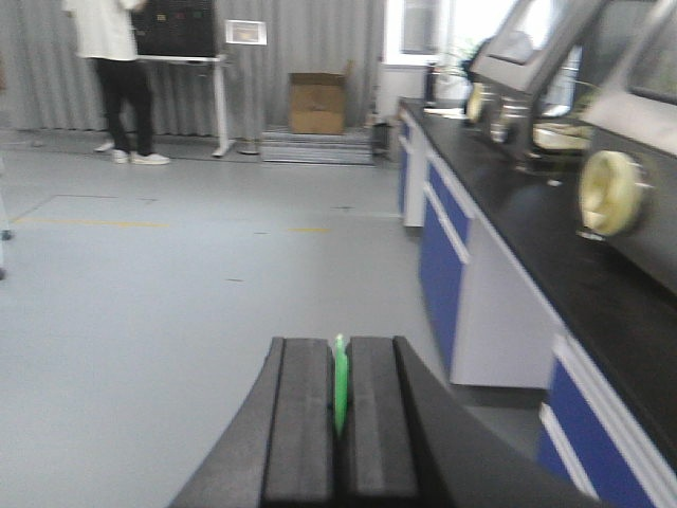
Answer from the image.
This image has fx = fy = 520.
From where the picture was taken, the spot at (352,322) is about 2.18 m away.
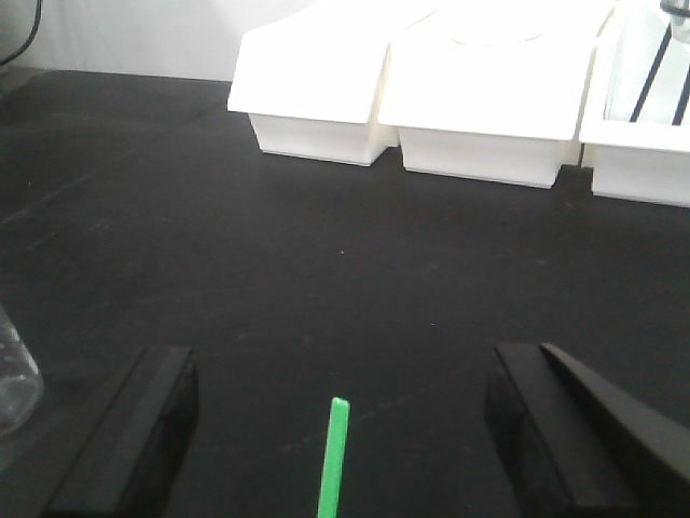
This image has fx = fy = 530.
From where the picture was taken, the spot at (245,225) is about 0.44 m away.
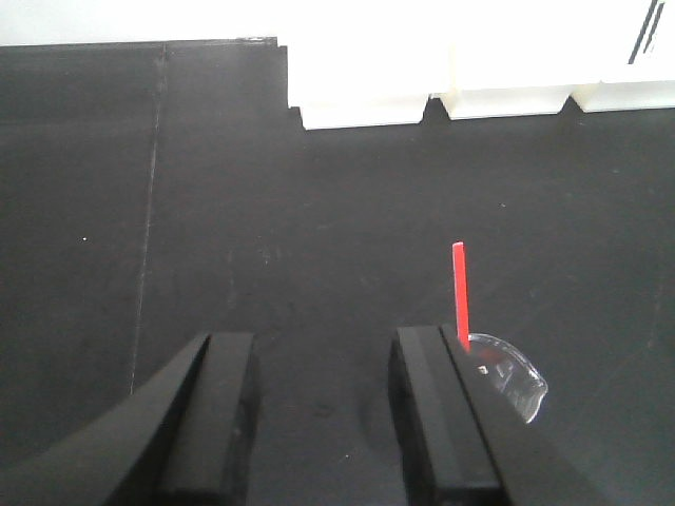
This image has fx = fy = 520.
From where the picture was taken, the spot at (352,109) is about 0.53 m away.
